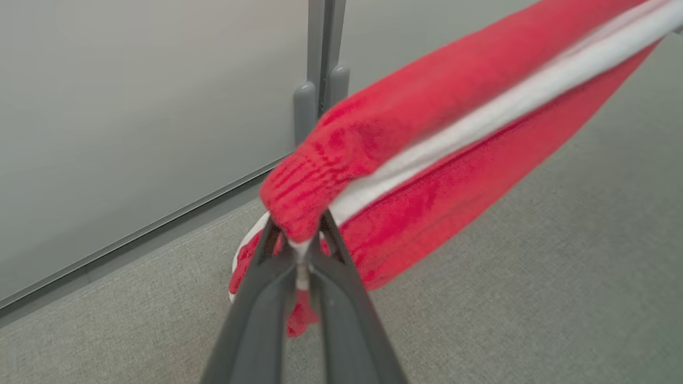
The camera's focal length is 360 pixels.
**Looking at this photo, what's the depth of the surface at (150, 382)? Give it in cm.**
around 21.5 cm

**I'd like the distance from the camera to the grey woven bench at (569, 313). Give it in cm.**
around 27.2 cm

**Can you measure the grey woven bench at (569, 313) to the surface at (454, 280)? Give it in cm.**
around 8.5 cm

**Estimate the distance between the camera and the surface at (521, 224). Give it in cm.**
around 31.0 cm

